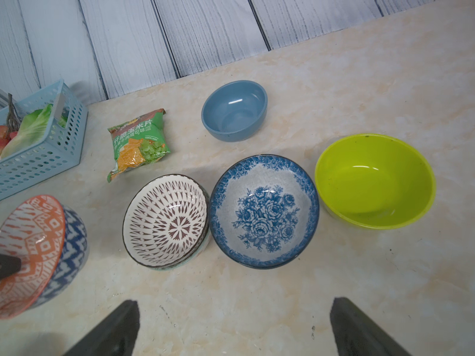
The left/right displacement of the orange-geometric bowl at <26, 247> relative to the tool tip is 9.7 in left.
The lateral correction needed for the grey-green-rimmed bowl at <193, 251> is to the left.
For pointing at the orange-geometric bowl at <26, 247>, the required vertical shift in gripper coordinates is down.
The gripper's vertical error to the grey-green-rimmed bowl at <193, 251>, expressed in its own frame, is 2.9 in down.
